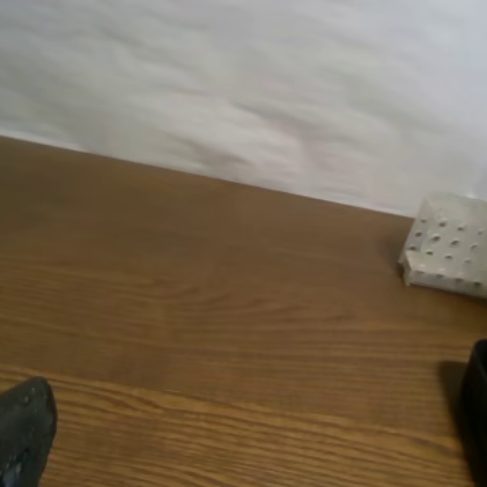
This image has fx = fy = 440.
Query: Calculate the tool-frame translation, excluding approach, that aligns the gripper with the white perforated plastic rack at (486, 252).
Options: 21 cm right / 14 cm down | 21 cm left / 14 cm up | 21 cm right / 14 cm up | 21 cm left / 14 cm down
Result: 21 cm right / 14 cm down
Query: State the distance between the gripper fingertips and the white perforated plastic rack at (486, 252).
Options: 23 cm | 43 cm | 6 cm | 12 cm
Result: 43 cm
